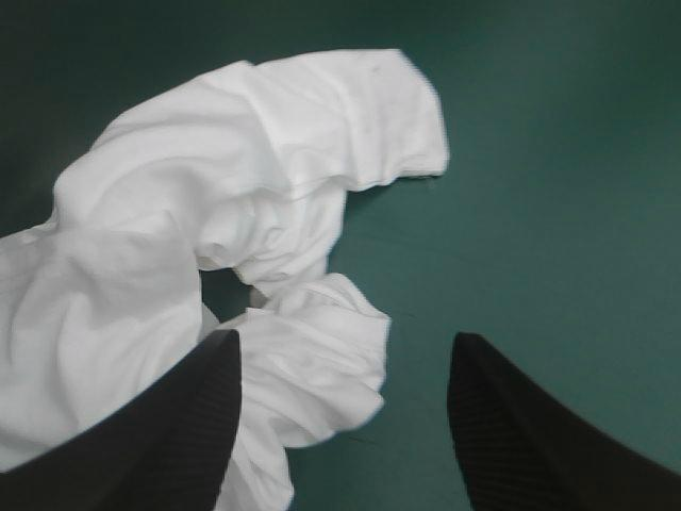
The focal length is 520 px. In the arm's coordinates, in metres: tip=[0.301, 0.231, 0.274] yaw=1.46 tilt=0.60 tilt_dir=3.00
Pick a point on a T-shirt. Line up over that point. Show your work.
T-shirt: at (213, 213)
Spot straight below the gripper: (333, 363)
Offset right in the image ≈ -0.055 m
Offset up in the image ≈ 0.064 m
Image right, in the arm's axes = (cos(yaw), sin(yaw)) = (cos(1.46), sin(1.46)) = (0.111, 0.994)
Image up, in the arm's axes = (-sin(yaw), cos(yaw)) = (-0.994, 0.111)
Move = offset right × image right + offset up × image up = -0.055 × (0.111, 0.994) + 0.064 × (-0.994, 0.111) = (-0.070, -0.048) m
Goal = tip + move = (0.301, 0.231) + (-0.070, -0.048) = (0.231, 0.183) m
Distance to move = √((-0.070)² + (-0.048)²) = 0.085 m
Lined up before moving (within 0.02 m)? 0.085 ≥ 0.02, so no
